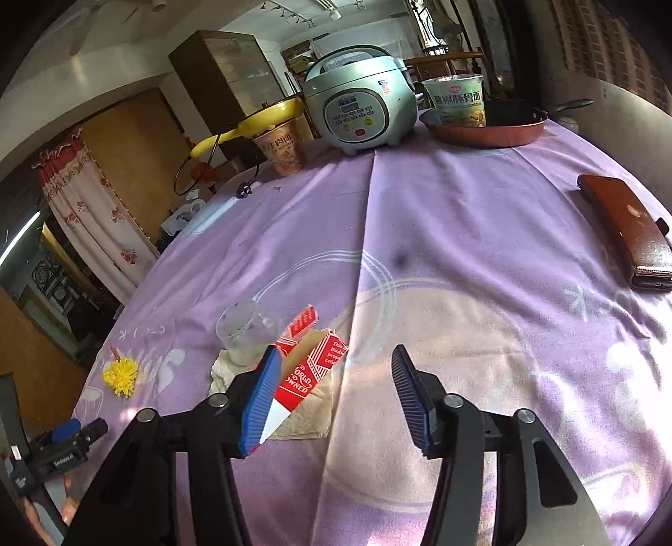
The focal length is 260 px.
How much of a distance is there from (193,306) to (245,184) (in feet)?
1.249

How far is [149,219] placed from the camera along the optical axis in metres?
1.623

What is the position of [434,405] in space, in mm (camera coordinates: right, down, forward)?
(32, 39, 73)

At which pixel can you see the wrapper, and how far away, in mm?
[311, 373], 156 mm

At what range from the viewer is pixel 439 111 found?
1.126 ft

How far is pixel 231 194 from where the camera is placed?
23.81 inches

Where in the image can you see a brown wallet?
[623, 231]

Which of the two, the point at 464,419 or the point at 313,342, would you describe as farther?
the point at 313,342

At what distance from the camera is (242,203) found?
530 mm

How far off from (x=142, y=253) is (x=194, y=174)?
0.914m

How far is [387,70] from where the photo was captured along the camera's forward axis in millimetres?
330

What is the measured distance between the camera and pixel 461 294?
6.76 inches

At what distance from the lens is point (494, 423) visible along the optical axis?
6.5cm

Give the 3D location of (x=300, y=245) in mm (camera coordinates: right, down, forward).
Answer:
(-43, -47, 297)

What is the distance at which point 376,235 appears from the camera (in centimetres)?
25.4

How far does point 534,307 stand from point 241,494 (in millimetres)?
235

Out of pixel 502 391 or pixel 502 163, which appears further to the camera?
pixel 502 163

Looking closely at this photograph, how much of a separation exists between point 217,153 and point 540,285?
270.4 centimetres
